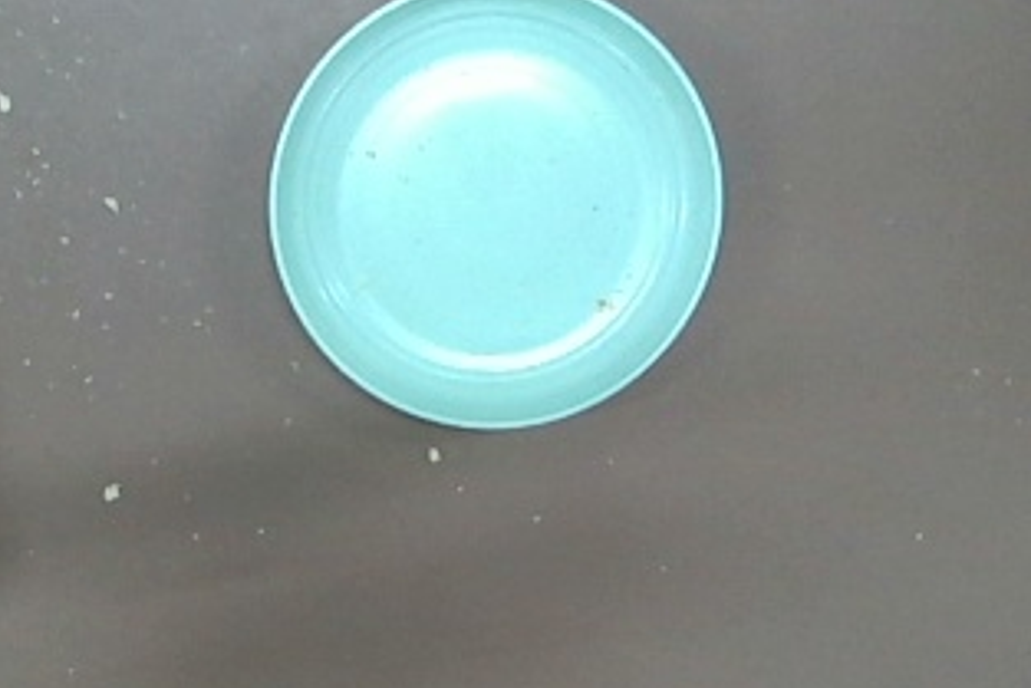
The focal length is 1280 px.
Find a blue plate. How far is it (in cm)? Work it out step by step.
Pixel: (499, 166)
Edge pixels: (271, 202), (723, 202)
Size in pixels = 723 - 271 = 452 px
True size ≈ 19.8 cm
Distance = focal length · true size / size in pixels = 1280 · 19.8 / 452 = 56.1 cm
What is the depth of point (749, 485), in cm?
60.2
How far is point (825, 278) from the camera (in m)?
0.589
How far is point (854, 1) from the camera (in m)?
0.571
